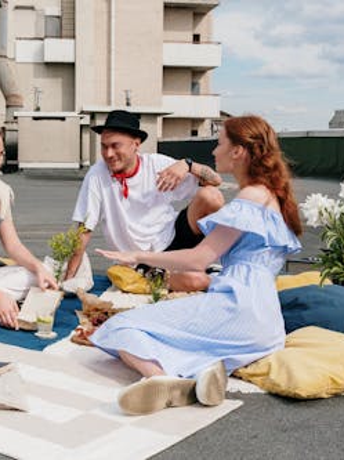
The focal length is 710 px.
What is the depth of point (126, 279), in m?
6.20
